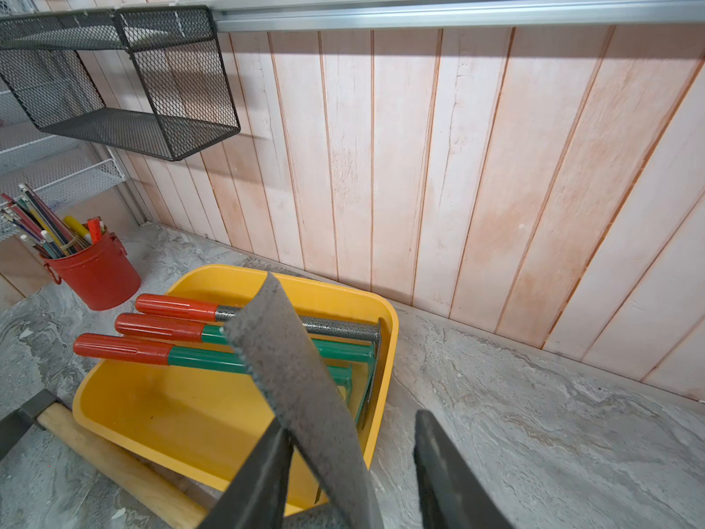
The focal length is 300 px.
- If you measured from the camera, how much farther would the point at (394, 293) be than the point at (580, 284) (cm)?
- ~16.8 centimeters
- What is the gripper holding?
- A flat grey metal blade
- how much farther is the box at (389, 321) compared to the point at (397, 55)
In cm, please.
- ~7.2 centimeters
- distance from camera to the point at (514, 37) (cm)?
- ~27.4 centimeters
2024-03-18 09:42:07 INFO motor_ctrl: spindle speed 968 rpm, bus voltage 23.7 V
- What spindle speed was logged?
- The logged spindle speed was 968 rpm.
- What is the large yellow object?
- A plastic tray
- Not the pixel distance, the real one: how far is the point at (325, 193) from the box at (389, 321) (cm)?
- ~22.3 centimeters
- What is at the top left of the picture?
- It is a black wire mesh basket.
